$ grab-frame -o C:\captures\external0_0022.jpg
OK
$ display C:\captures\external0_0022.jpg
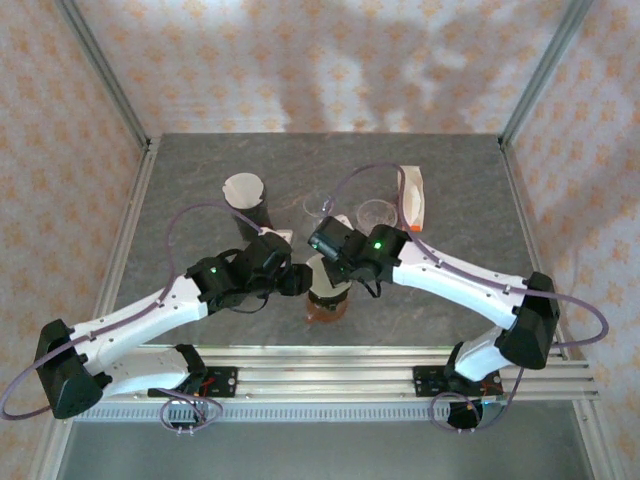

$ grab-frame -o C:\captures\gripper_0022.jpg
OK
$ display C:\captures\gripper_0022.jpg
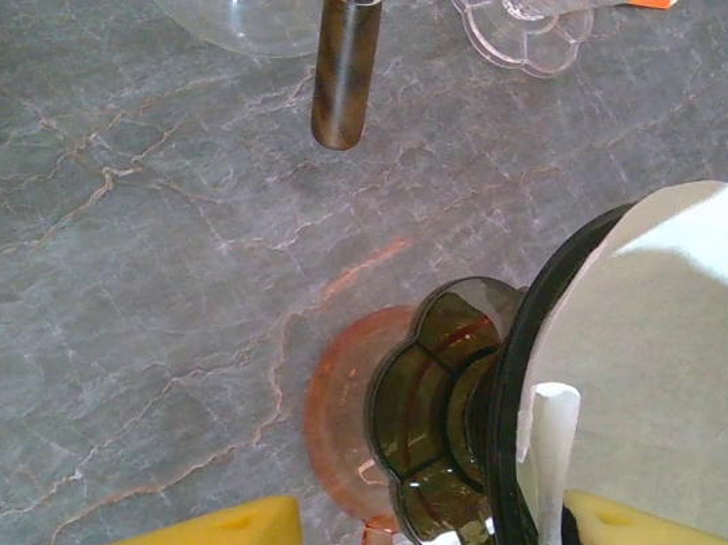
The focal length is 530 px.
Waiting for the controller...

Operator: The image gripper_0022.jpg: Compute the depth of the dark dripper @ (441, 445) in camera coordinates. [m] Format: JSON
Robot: {"answer_m": 0.164}
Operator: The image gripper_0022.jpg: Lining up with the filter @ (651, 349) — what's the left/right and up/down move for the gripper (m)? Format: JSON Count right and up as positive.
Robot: {"right_m": 0.059, "up_m": 0.007}
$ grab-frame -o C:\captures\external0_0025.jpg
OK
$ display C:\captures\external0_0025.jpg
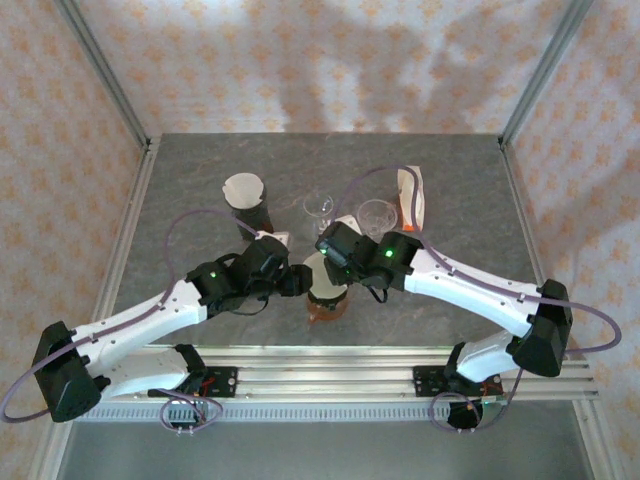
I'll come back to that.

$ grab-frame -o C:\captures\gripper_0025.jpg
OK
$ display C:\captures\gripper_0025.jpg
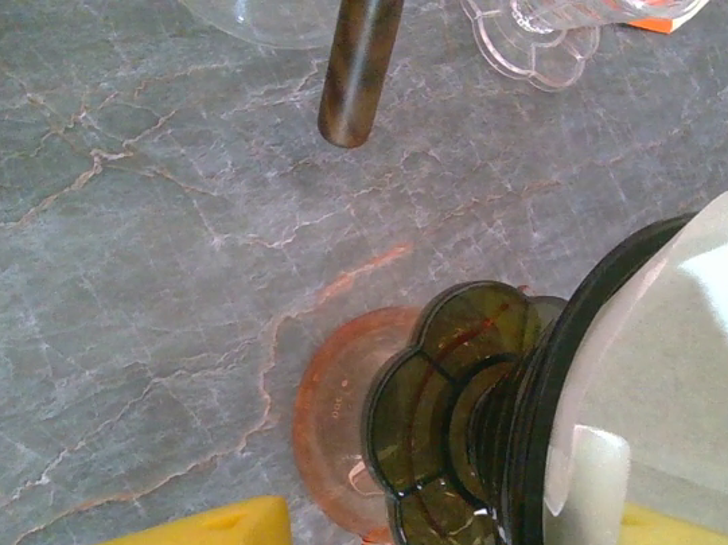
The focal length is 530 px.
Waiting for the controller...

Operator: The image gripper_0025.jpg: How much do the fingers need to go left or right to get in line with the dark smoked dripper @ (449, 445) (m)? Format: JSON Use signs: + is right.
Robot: {"right_m": 0.008}
